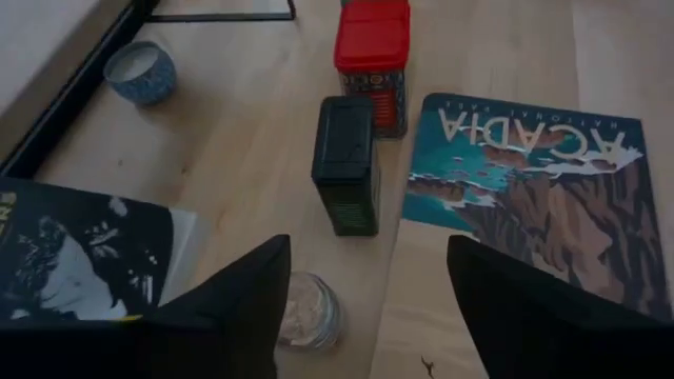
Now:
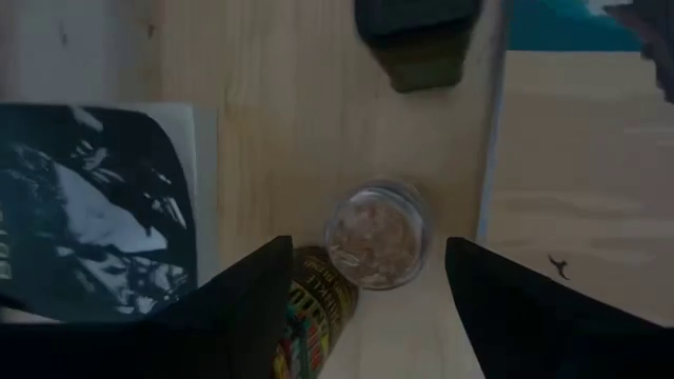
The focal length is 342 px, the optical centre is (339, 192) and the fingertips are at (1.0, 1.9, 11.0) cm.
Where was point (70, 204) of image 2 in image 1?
[55, 271]
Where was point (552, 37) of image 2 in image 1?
[425, 216]
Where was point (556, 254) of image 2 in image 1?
[426, 356]
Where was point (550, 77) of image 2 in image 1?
[424, 237]
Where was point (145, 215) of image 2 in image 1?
[119, 288]
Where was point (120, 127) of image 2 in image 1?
[140, 216]
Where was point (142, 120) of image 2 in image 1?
[162, 213]
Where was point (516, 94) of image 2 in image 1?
[406, 244]
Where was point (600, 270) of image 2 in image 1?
[457, 373]
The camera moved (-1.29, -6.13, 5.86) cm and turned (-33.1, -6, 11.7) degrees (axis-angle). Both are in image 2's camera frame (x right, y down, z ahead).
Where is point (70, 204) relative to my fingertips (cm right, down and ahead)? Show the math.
Same point in image 1: (55, 271)
Lens distortion: small
With the camera's turn undone = (55, 271) rotated by (33.1, 6, -11.7) degrees = (113, 120)
Shift in y = 120 - 204 = -84 px
Pixels from centre = 120 - 192 = -72 px
Depth = (focal length · move down - pixels from centre · move ahead) / shift = (342 · (-6.13) - (-72) · 5.86) / (-84) = (-2096.46 - (-421.92)) / (-84) = -1674.54 / (-84) = 19.9 cm
Right of the camera ≈ -15.9 cm
Down from the camera ≈ 0.7 cm
From the fingertips = (right, down, depth) - fingertips = (-15.9, 0.7, 19.9) - (1.0, 1.9, 11.0) = (-16.9, -1.2, 8.9) cm
Would closing now pinch that exact spot? no
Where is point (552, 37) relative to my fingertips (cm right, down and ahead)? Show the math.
Same point in image 1: (425, 216)
Lens distortion: small
With the camera's turn undone = (425, 216) rotated by (33.1, 6, -11.7) degrees = (463, -28)
Shift in x = 463 - 552 = -89 px
Pixels from centre = 463 - 339 = 124 px
Depth = (focal length · move right - pixels from centre · move ahead) / shift = (342 · (-1.29) - 124 · 5.86) / (-89) = (-441.18 - 726.64) / (-89) = -1167.82 / (-89) = 13.1 cm
Right of the camera ≈ 8.3 cm
Down from the camera ≈ -6.0 cm
From the fingertips = (right, down, depth) - fingertips = (8.3, -6.0, 13.1) - (1.0, 1.9, 11.0) = (7.3, -7.9, 2.1) cm
Would closing now pinch that exact spot? no
